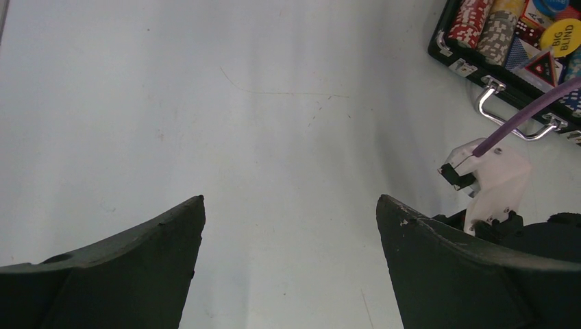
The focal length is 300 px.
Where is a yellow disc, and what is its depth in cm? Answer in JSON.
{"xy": [562, 35], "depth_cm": 40.6}
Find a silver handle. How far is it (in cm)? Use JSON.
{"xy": [495, 86], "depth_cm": 38.8}
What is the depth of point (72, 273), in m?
0.06
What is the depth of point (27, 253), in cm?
28.9
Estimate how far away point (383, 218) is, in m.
0.14
